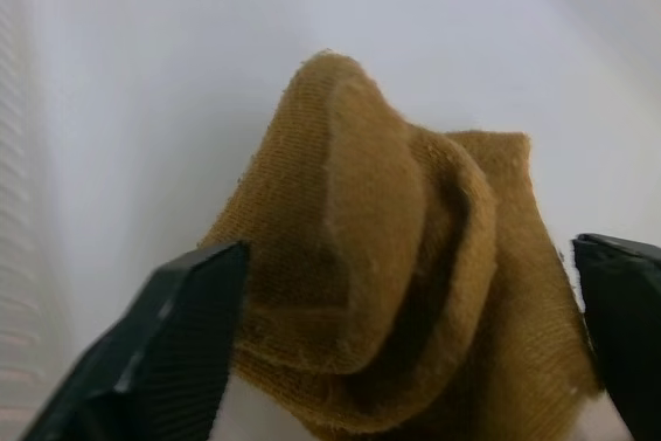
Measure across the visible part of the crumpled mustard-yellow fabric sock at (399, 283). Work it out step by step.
Physical size ≈ 8.6 cm
Endpoints: (235, 192), (597, 393)
Size in the image = √((597 - 235)² + (393 - 192)²) = 414 px
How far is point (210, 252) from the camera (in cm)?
8.4
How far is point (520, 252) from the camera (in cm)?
9.3
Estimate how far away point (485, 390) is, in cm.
8.2
